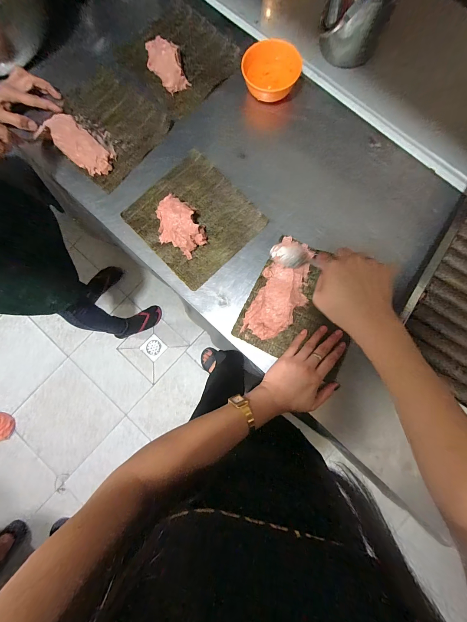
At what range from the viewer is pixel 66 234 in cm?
111.4

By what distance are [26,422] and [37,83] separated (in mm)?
1319

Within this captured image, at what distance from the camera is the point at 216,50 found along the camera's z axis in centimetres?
52.9

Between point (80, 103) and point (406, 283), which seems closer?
point (406, 283)

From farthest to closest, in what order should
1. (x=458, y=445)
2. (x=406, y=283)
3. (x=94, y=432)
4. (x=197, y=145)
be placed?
(x=94, y=432) → (x=197, y=145) → (x=406, y=283) → (x=458, y=445)

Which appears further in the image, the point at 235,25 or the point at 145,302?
the point at 145,302

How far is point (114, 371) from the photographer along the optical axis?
1260 millimetres

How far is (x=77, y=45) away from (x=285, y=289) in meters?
0.668

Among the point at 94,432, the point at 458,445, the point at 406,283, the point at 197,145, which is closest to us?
the point at 458,445

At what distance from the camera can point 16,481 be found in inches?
47.69

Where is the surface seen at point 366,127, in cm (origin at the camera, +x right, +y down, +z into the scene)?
(25.3, -35.0, 50.7)

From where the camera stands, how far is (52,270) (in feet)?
2.535

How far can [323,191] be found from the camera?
0.504 meters

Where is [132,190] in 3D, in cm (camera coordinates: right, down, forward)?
(-18.9, -22.6, 49.9)

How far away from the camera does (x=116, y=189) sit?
49.6 centimetres

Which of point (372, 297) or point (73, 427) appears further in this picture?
point (73, 427)

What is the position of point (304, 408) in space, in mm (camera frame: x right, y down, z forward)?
(109, 151, 409)

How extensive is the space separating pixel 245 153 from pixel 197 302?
0.304m

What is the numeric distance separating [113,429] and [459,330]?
51.78 inches

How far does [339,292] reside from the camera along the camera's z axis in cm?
30.1

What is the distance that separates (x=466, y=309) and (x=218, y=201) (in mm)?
456

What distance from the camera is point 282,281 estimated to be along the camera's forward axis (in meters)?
0.454

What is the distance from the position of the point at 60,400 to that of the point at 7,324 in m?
0.442
